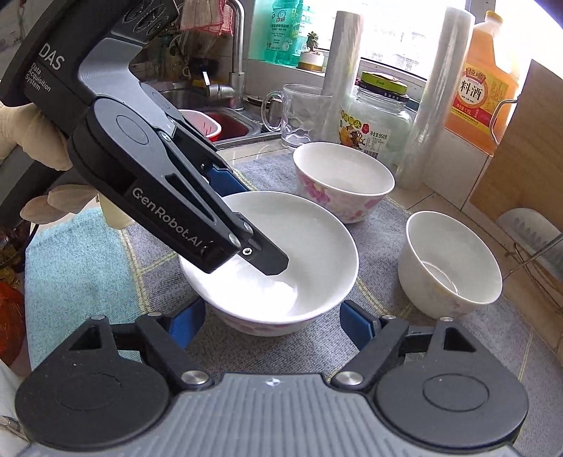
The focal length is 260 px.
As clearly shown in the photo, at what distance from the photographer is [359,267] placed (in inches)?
8.62

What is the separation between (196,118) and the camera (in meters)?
0.491

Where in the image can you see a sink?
(225,123)

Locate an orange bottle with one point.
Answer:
(489, 74)

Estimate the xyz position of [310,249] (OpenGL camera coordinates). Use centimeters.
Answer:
(2.9, -0.7, -19.2)

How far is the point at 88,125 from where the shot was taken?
67 mm

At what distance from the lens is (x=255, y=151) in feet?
1.250

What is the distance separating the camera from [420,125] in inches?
11.96

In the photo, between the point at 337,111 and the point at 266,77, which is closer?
the point at 337,111

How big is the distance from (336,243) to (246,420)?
0.145m

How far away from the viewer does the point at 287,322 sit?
11.6 centimetres

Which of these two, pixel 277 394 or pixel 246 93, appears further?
pixel 246 93

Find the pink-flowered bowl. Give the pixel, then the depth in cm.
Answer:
(343, 179), 30.4 cm

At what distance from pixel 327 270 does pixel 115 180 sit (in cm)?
14.0

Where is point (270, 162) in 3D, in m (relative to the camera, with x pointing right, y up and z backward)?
(-0.002, 0.106, -0.348)

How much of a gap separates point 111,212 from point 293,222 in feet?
0.422

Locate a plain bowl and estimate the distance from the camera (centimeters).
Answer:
(450,260), 22.0 centimeters

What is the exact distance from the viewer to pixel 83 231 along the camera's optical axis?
0.214 metres

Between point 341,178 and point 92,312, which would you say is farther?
point 341,178

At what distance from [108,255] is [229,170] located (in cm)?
13.1

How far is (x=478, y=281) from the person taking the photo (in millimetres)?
187
